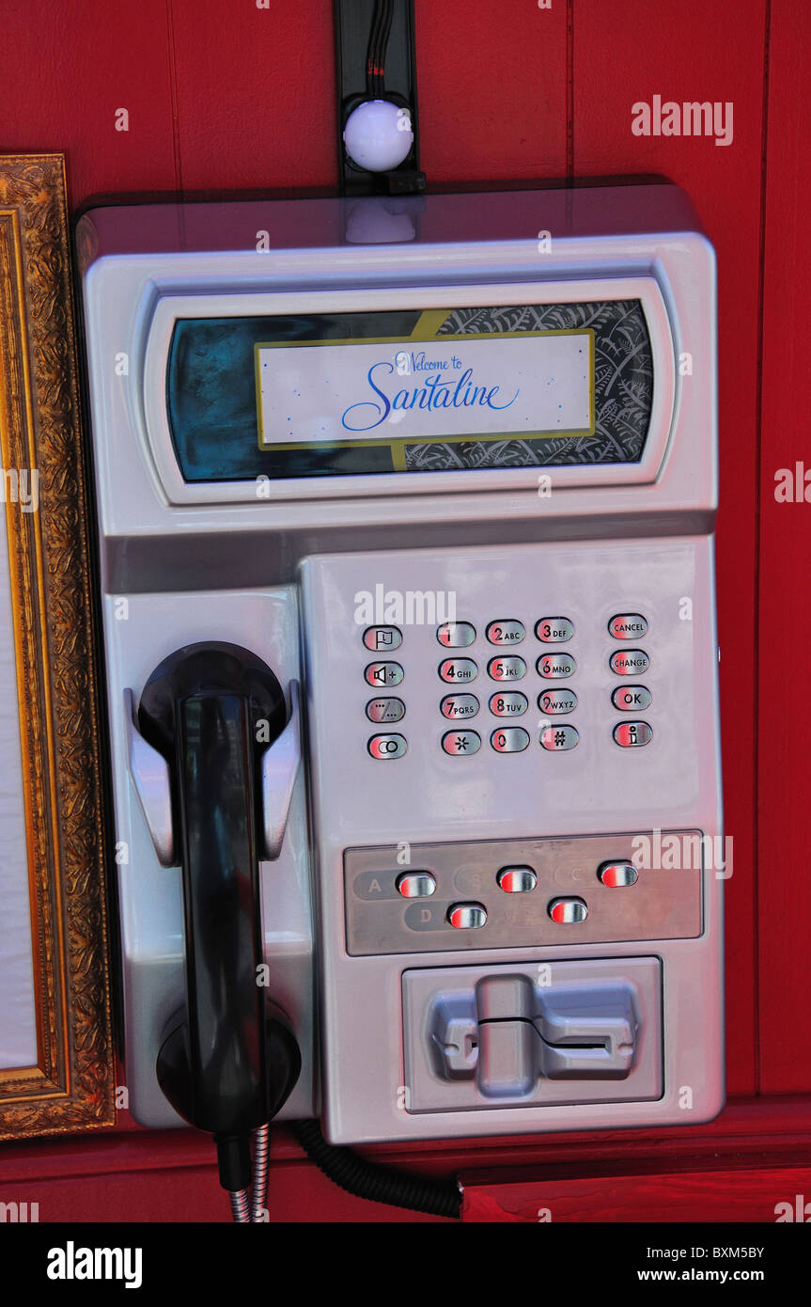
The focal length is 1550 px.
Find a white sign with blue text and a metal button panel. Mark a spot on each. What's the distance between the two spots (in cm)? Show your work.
White sign with blue text: pixel (426, 388), depth ≈ 68.0 cm
Metal button panel: pixel (522, 891), depth ≈ 71.4 cm
Gap across the image ≈ 23.1 cm
Depth gap = 71.4 - 68.0 = 3.4 cm
Distance = √(gap across the image² + depth gap²) = √(23.1² + 3.4²) = 23.3 cm
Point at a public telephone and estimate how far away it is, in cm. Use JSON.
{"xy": [423, 655], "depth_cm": 70.5}
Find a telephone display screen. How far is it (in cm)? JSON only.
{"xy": [411, 389], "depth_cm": 67.9}
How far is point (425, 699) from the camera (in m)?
0.706
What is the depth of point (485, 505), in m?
0.692
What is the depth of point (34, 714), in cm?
83.2
